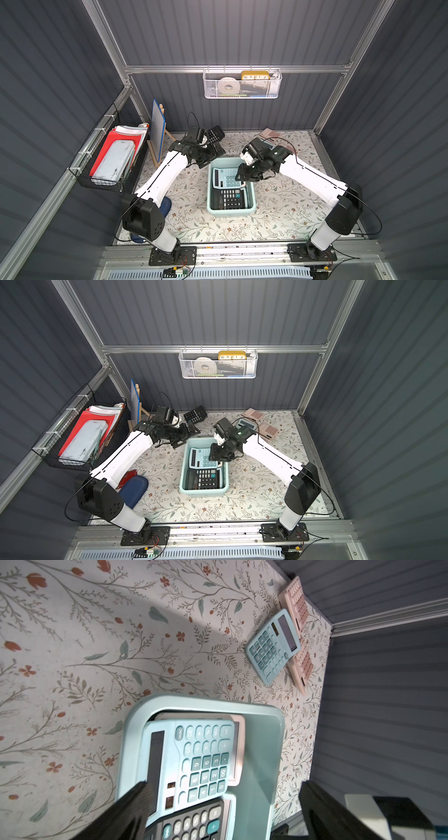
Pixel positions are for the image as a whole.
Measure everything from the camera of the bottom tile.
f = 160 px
Would you say the pink calculator at (239, 753) is left or right of the gripper? Answer in a sentence.
To reach the pink calculator at (239, 753), the hand has to go right.
How far should I advance the hand so its fingertips are level with the pink calculator at (239, 753) (cm)? No need to be exact. Answer in a sentence.
The pink calculator at (239, 753) lies ahead of the gripper tips, along the gripper axis, by 14 cm.
